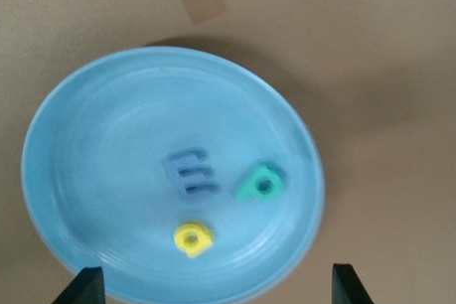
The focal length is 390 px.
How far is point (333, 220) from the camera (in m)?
0.29
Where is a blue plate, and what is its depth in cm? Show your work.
Pixel: (83, 183)
Edge pixels: (26, 135), (319, 223)
Size in the image = √((319 − 26)² + (223 − 135)²) = 306 px
Actual size ≈ 19.6 cm
Depth = focal length × actual size ÷ size in the image = 390 × 19.6 ÷ 306 = 25.0 cm
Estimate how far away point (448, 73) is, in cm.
24.7
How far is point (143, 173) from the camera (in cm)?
27.2
